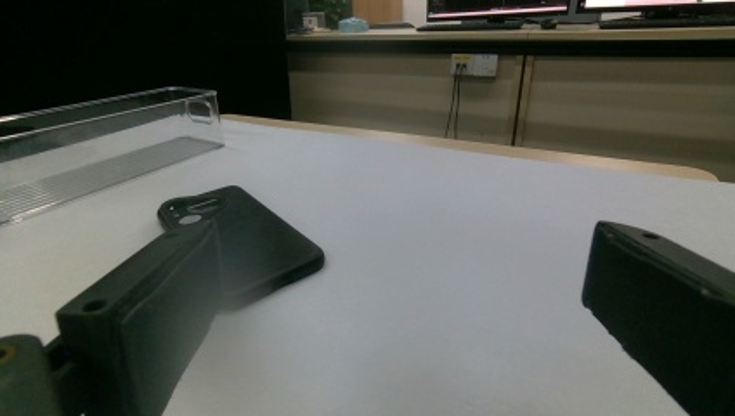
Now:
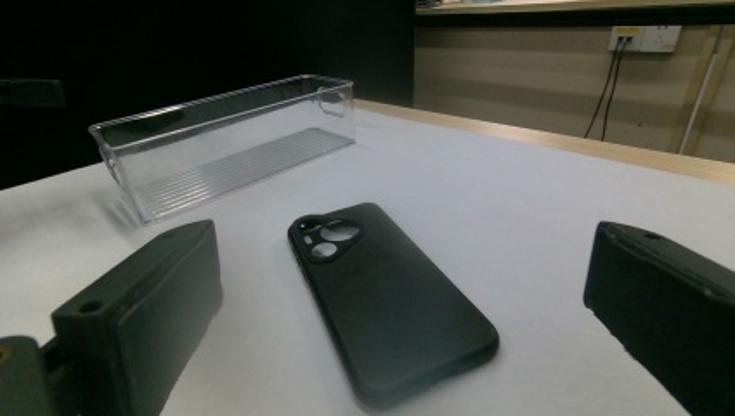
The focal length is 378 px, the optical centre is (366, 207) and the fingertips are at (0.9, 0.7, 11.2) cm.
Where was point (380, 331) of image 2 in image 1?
[234, 262]
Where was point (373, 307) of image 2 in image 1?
[229, 249]
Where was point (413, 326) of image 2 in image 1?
[260, 255]
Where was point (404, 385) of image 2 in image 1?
[249, 291]
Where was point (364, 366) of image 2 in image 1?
[220, 284]
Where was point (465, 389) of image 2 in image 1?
[297, 289]
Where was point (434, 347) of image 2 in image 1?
[274, 265]
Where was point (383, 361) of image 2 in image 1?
[235, 278]
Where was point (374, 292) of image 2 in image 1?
[231, 239]
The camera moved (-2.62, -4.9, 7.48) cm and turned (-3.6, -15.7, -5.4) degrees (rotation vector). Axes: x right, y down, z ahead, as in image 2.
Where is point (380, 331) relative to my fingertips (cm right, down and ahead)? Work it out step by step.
Match in image 1: (234, 262)
Lens distortion: small
With the camera's turn undone = (234, 262) rotated by (3.6, 15.7, 5.4) degrees = (340, 228)
Shift in y = 228 − 331 = -103 px
Pixels from centre = 228 − 207 = 21 px
Depth = (focal length × move down − pixels from centre × move ahead) / shift = (378 × (-4.9) − 21 × 7.48) / (-103) = (-1852.2 − 157.08) / (-103) = -2009.28 / (-103) = 19.5 cm
Right of the camera = (x − centre x) × depth / focal length = (380 − 366) × 19.5 / 378 = 0.7 cm
Down from the camera = (y − centre y) × depth / focal length = (331 − 207) × 19.5 / 378 = 6.4 cm
From the fingertips = (right, down, depth) − fingertips = (0.7, 6.4, 19.5) − (0.9, 0.7, 11.2) = (-0.2, 5.7, 8.3) cm
Between the fingers? no
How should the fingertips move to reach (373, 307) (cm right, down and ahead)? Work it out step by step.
Match in image 1: (229, 249)
Lens distortion: small
With the camera's turn undone = (229, 249) rotated by (3.6, 15.7, 5.4) degrees = (336, 216)
Shift in y = 216 − 307 = -91 px
Pixels from centre = 216 − 207 = 9 px
Depth = (focal length × move down − pixels from centre × move ahead) / shift = (378 × (-4.9) − 9 × 7.48) / (-91) = (-1852.2 − 67.32) / (-91) = -1919.52 / (-91) = 21.1 cm
Right of the camera = (x − centre x) × depth / focal length = (373 − 366) × 21.1 / 378 = 0.4 cm
Down from the camera = (y − centre y) × depth / focal length = (307 − 207) × 21.1 / 378 = 5.6 cm
From the fingertips = (right, down, depth) − fingertips = (0.4, 5.6, 21.1) − (0.9, 0.7, 11.2) = (-0.5, 4.9, 9.9) cm
Between the fingers? no
